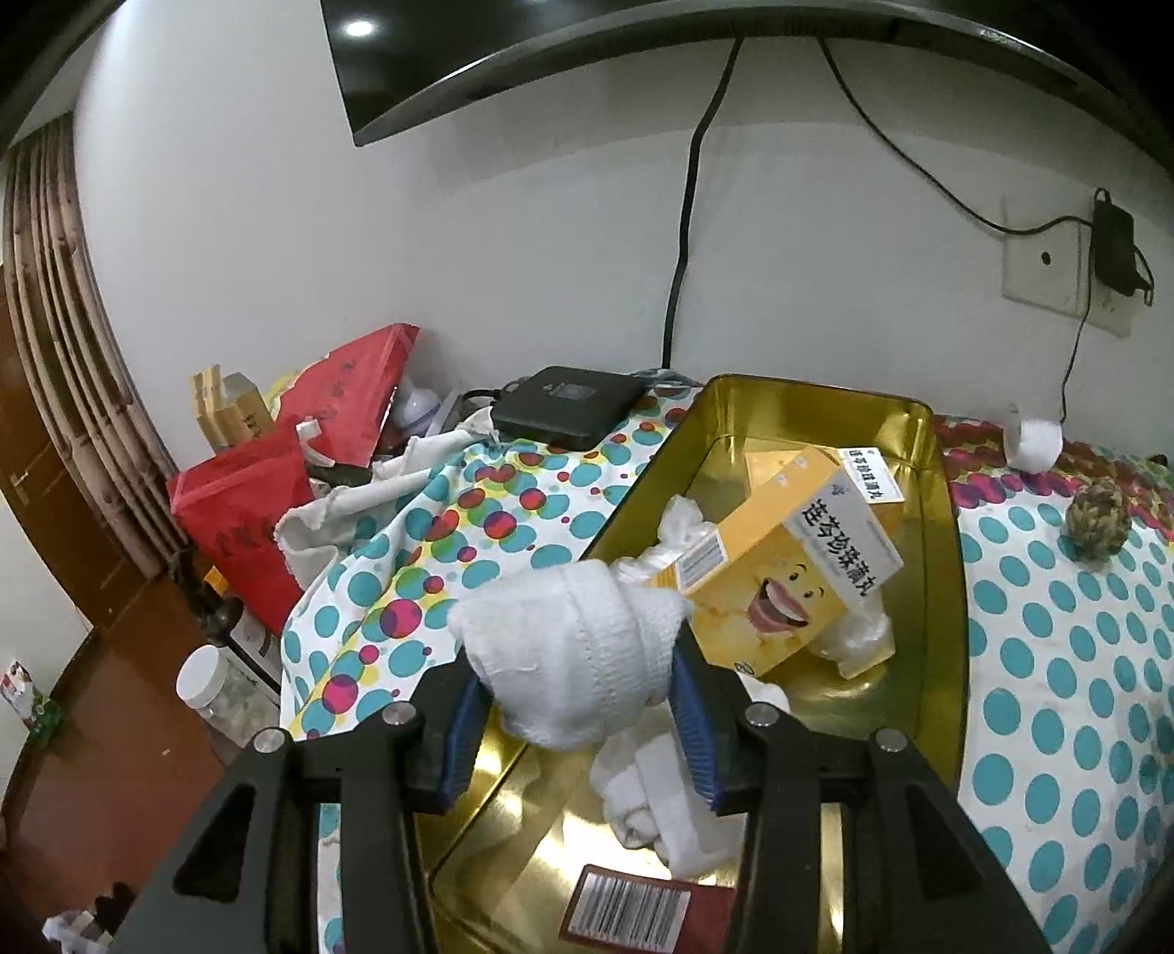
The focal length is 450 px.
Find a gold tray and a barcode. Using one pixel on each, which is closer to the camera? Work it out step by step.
Gold tray: at (507, 856), depth ≈ 13.6 cm
Barcode: at (706, 555), depth ≈ 15.7 cm
Comparison: 13.6 < 15.7
Closer to the camera: gold tray
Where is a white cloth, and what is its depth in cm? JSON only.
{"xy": [572, 650], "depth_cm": 9.3}
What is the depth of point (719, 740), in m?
0.069
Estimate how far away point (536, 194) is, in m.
0.336
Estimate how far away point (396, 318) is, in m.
0.489
